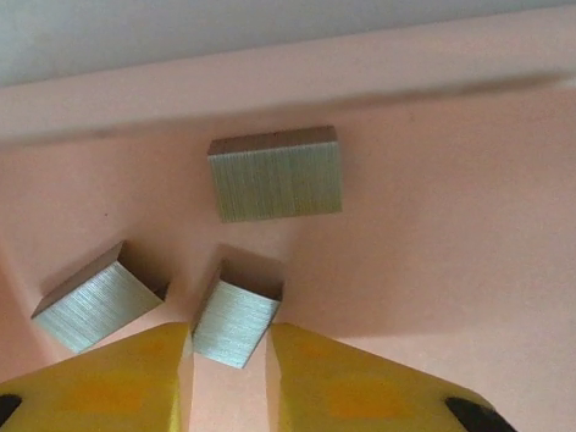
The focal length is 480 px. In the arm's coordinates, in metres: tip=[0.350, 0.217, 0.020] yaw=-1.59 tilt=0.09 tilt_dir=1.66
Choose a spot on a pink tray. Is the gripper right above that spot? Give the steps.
Pink tray: pixel (471, 248)
Going straight down, the gripper lands at: (231, 344)
Gap right in the image ≈ 0.041 m
Gap up in the image ≈ 0.025 m
Image right, in the arm's axes = (cos(yaw), sin(yaw)) = (cos(-1.59), sin(-1.59)) = (-0.019, -1.000)
Image up, in the arm's axes = (-sin(yaw), cos(yaw)) = (1.000, -0.019)
Move = gap right · image right + gap up · image up = 0.041 · (-0.019, -1.000) + 0.025 · (1.000, -0.019) = (0.024, -0.041) m
Goal = tip + move = (0.350, 0.217) + (0.024, -0.041) = (0.374, 0.176) m
Length of the move = √(0.024² + (-0.041)²) = 0.048 m
Lined up (within 0.02 m)? 0.048 ≥ 0.02, so no
